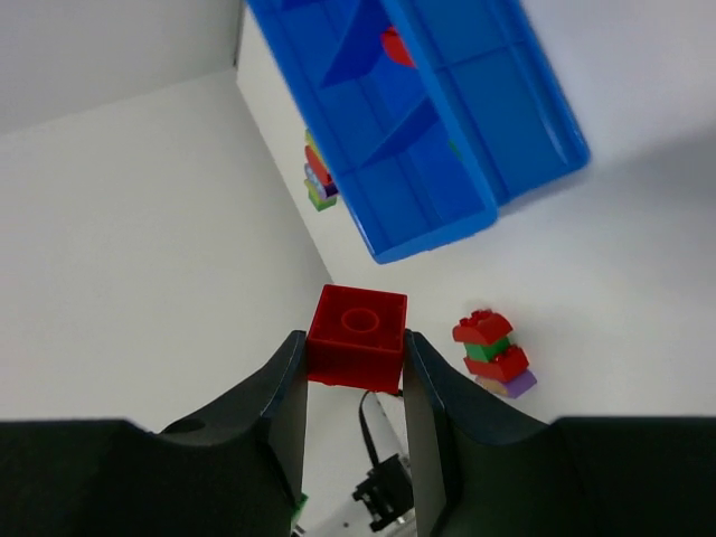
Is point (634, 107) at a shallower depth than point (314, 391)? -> yes
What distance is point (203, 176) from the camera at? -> 36.2 in
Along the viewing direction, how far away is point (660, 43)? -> 8.2 in
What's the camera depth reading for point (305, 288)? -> 38.5 in
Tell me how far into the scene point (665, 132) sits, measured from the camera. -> 8.8 in
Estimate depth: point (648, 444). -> 1.3 in
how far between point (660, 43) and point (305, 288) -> 32.7 in
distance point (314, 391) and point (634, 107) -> 34.0 in
